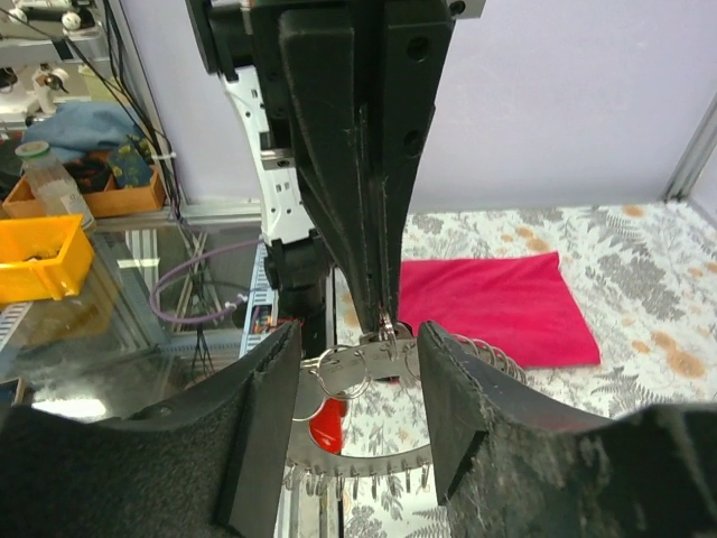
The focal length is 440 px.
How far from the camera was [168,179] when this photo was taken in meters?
0.81

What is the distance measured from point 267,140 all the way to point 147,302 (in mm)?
558

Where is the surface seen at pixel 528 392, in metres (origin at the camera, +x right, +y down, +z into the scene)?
(0.032, 0.023, 0.085)

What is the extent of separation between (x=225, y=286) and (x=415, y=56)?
24.27 inches

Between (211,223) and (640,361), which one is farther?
(211,223)

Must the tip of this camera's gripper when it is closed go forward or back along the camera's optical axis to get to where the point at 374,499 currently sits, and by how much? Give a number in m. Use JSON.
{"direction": "forward", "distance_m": 0.312}

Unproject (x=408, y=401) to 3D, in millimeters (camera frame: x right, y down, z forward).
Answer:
(57, 159, 546)

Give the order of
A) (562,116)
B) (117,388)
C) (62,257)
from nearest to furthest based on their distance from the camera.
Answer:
(117,388) → (62,257) → (562,116)

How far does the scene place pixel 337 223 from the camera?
0.552ft

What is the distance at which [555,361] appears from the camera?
57.2 cm

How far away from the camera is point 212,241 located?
800mm

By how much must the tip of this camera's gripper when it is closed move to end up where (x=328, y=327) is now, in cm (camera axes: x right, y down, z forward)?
(-4.8, 5.9, 48.5)

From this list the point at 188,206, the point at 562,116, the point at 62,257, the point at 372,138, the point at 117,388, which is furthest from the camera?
the point at 188,206

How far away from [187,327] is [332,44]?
581 mm

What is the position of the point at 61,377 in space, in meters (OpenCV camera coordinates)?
(-0.399, 0.137, 0.574)

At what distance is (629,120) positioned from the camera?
2.665 ft

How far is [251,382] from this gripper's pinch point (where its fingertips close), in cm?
6.3

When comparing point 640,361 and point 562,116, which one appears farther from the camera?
point 562,116

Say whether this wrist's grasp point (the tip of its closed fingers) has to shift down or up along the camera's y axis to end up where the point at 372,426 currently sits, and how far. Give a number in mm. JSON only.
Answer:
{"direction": "down", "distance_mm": 163}

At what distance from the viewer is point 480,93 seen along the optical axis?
76.1 cm

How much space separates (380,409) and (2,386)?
477mm

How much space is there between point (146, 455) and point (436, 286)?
63.9 cm

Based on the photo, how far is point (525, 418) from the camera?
67 millimetres

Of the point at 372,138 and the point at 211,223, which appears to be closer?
the point at 372,138

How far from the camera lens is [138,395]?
0.56 m

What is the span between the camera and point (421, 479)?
477 mm

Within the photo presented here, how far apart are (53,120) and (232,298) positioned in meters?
0.61
